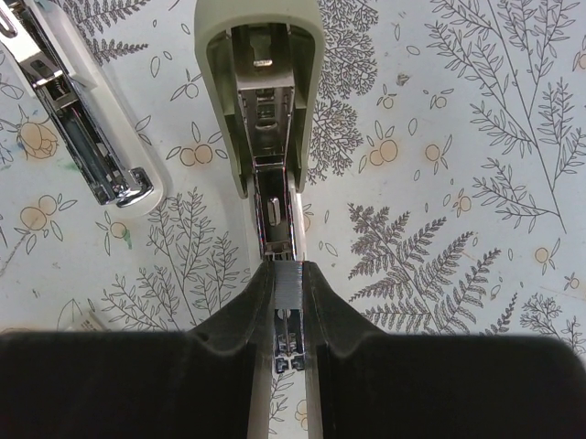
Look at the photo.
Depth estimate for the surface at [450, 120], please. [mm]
189 mm

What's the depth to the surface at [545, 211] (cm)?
20 cm

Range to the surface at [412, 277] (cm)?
20 cm

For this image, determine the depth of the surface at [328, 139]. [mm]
186 mm

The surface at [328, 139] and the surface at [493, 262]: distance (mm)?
116 mm

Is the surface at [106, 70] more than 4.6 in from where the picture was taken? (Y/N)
Y

